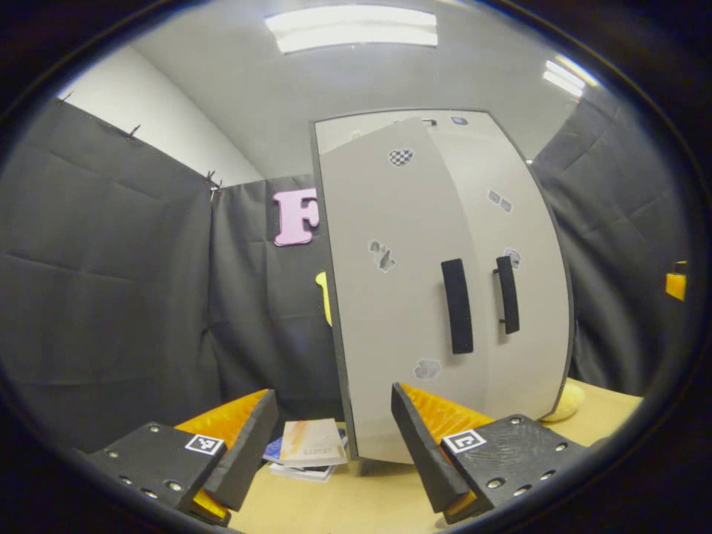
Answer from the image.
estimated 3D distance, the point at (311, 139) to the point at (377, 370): 292 millimeters
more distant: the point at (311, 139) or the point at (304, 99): the point at (304, 99)
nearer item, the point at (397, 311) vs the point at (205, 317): the point at (397, 311)
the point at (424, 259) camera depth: 182 millimeters
